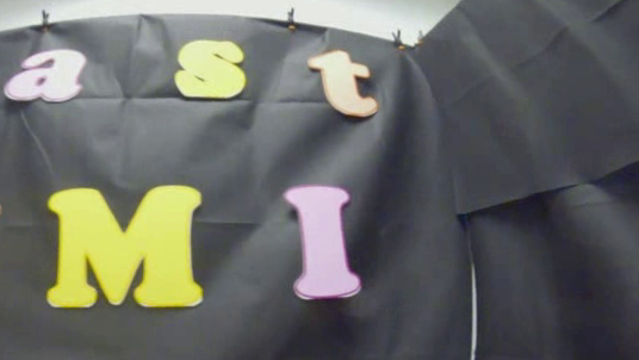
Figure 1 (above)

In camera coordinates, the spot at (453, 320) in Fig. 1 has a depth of 907 mm.
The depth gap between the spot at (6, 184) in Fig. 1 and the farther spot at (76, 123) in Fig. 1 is 128 mm.
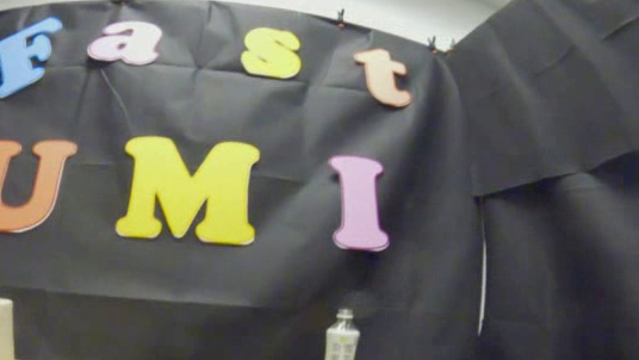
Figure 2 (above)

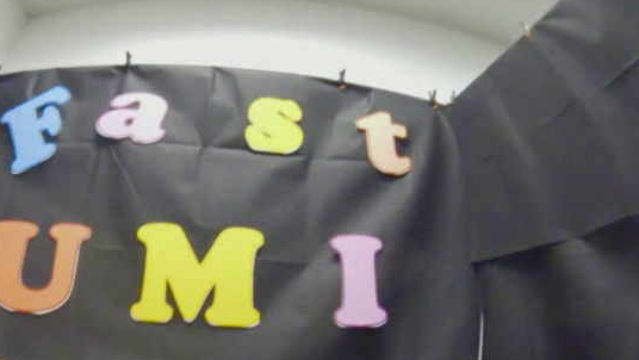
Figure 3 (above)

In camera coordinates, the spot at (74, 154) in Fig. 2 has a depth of 846 mm.
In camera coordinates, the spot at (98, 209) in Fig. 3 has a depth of 941 mm.
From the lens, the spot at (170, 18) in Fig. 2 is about 1138 mm away.
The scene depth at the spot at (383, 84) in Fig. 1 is 1199 mm.
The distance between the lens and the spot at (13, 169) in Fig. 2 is 765 mm.
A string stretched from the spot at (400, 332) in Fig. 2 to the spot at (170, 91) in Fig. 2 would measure 990 mm.
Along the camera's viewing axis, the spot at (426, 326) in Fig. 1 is 885 mm out.
